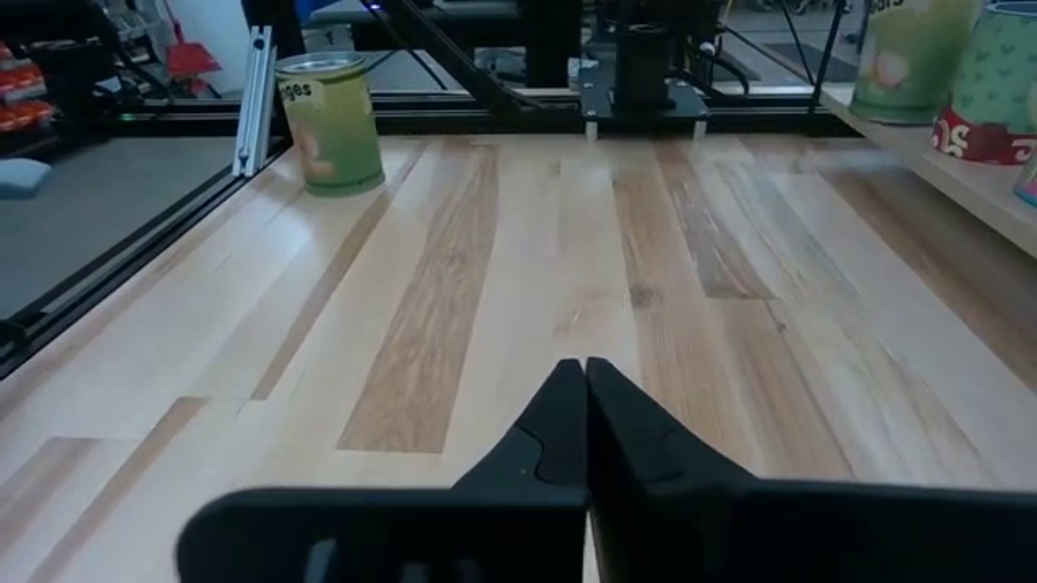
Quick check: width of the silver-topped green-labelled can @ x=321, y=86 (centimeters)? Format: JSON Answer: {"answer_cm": 6.2}
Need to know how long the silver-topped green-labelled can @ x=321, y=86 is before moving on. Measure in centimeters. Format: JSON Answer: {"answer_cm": 10.9}
